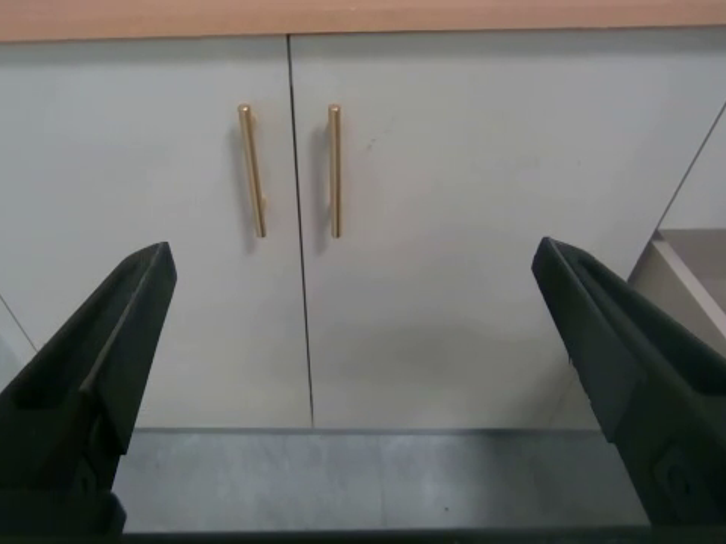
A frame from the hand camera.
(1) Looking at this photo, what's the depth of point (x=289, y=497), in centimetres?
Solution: Point (x=289, y=497) appears at a camera distance of 83.0 cm.
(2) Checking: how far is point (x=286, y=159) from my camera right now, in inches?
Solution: Point (x=286, y=159) is at a depth of 18.7 in.
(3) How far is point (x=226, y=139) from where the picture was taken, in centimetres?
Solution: The z-distance from the camera to point (x=226, y=139) is 45.6 cm.
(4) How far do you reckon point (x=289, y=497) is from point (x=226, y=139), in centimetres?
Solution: distance from point (x=289, y=497) to point (x=226, y=139) is roughly 63.4 cm
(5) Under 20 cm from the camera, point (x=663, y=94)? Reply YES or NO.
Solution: NO.
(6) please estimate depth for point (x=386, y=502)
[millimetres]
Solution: Along the camera's viewing axis, point (x=386, y=502) is 838 mm out.
